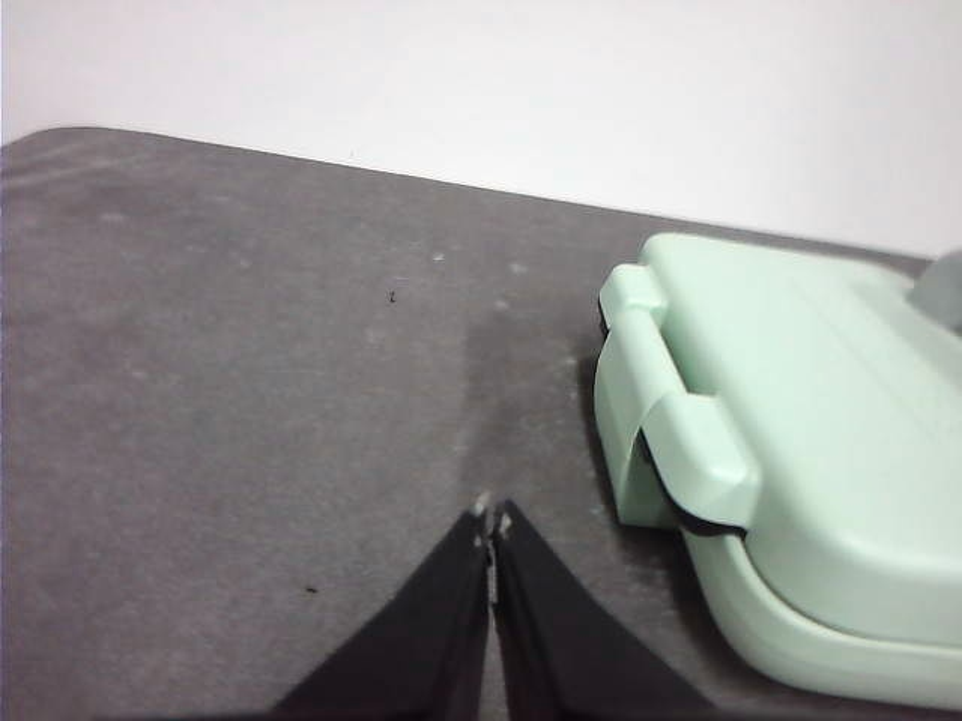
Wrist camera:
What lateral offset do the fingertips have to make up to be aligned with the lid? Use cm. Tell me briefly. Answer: Looks like 11.0 cm right.
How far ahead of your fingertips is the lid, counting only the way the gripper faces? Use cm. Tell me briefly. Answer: I'd say 11.7 cm.
